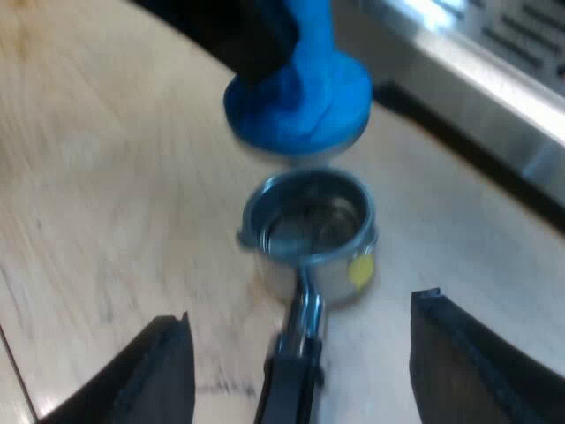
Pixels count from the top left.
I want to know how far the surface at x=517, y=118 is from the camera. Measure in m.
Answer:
Approximately 0.249 m
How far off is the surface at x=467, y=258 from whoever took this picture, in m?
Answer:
Approximately 0.264 m
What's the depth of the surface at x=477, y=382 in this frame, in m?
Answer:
Approximately 0.087 m
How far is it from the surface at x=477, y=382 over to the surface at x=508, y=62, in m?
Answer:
Approximately 0.216 m
